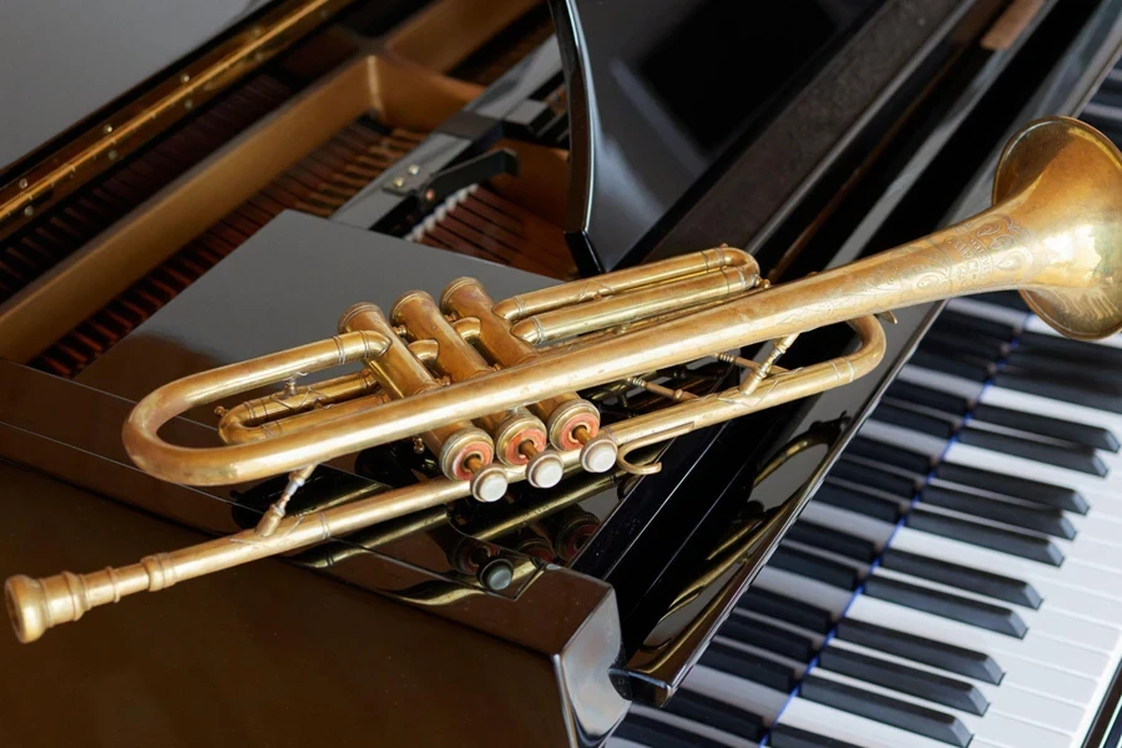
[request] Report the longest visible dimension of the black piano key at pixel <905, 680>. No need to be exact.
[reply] 3 inches.
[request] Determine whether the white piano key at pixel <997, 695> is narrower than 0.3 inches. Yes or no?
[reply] No.
